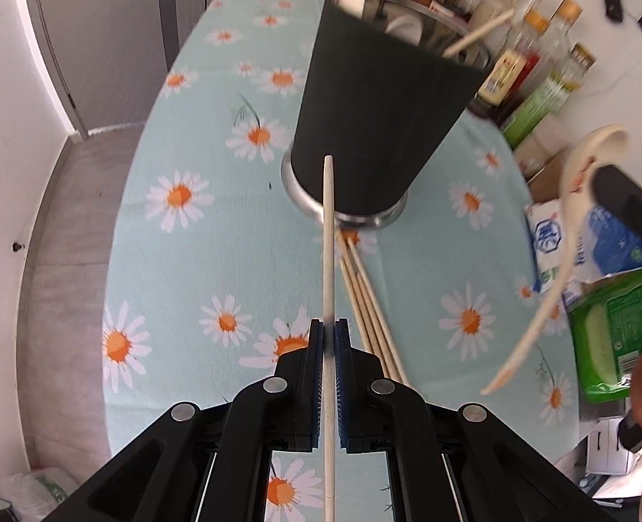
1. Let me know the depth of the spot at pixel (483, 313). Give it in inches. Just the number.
9.6
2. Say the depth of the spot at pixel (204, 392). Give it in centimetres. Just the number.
18.1
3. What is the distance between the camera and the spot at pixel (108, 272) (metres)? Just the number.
0.195
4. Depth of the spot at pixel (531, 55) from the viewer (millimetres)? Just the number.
252
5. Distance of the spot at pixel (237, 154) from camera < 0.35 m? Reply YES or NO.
YES
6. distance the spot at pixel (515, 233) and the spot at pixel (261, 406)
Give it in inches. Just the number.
13.1
